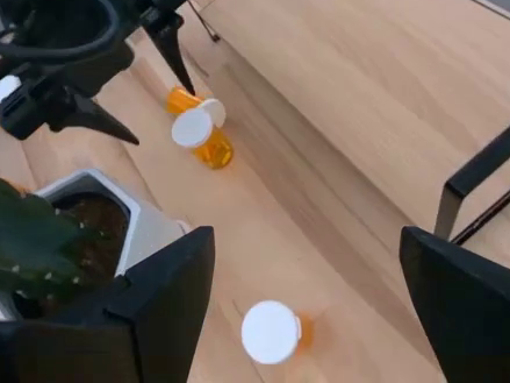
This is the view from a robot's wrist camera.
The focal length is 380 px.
Suppose the round white cap at (192, 126) stays put and the gripper edges left from the camera's view. Does the gap between them shrink? yes
If the robot turned its wrist camera as little as possible so that the white angular pot at (153, 231) ended up dead centre, would it turn right or left? left
If the gripper must move away from the round white cap at (192, 126), should it shift right or left in this view? right
If the left and right halves of the photo were swapped, would the part of the white angular pot at (153, 231) end up in the left half? no
